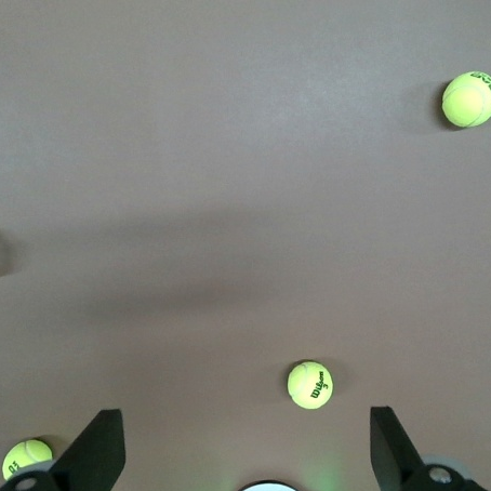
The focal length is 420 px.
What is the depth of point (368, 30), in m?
0.535
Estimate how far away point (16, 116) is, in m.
0.551
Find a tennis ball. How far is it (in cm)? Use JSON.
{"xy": [470, 96], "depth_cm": 50.5}
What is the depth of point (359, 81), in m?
0.551
